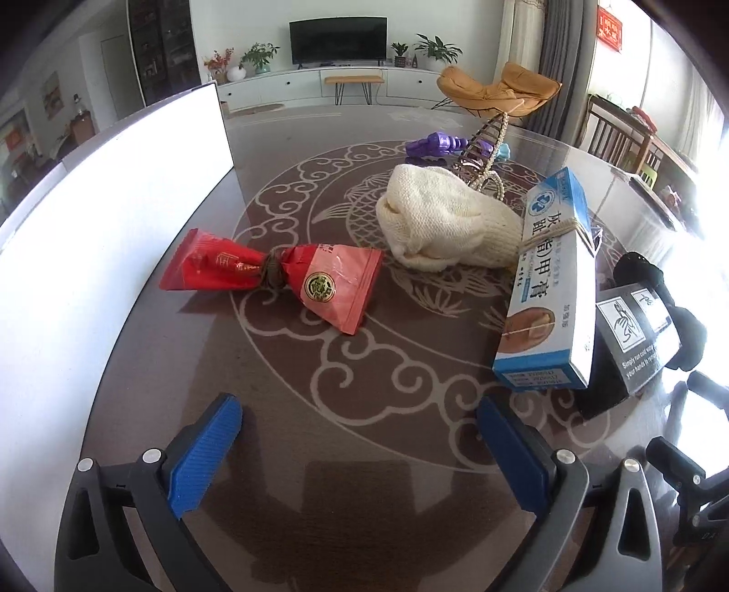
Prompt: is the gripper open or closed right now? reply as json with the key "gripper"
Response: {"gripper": "open"}

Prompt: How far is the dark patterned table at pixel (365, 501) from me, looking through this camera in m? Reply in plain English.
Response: Close to 0.09 m.

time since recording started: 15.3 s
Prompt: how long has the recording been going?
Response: 15.3 seconds

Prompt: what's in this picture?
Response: a gripper reaches over a shiny dark table with swirly patterns, where a red packet, a cream-colored cloth item, a couple of boxes and other small things are lying, with a living room behind.

